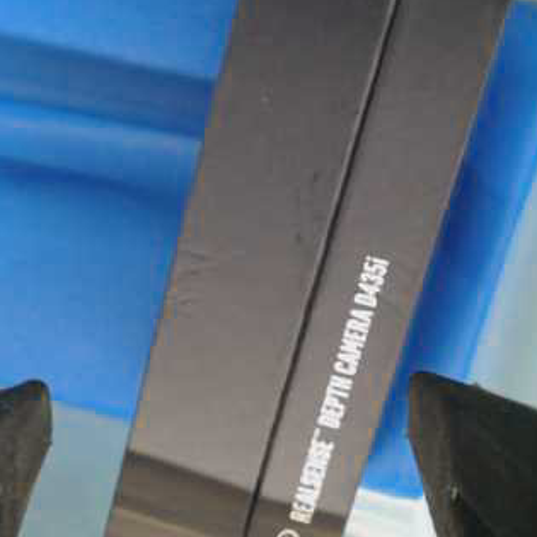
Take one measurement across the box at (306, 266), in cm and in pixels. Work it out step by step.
Physical span ~ 5.1 cm
Opposite edges: (183, 230), (415, 299)
Span in pixels = sqrt((415 - 183)**2 + (299 - 230)**2) = 242 px
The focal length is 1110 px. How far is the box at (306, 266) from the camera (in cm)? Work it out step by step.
Distance = focal length * physical span / span in pixels = 1110 * 5.1 / 242 = 23.4 cm
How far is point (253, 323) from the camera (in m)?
0.24
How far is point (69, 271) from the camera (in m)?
0.33
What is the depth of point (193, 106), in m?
0.32
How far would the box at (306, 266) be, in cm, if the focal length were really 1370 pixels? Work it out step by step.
Distance = focal length * physical span / span in pixels = 1370 * 5.1 / 242 = 28.9 cm
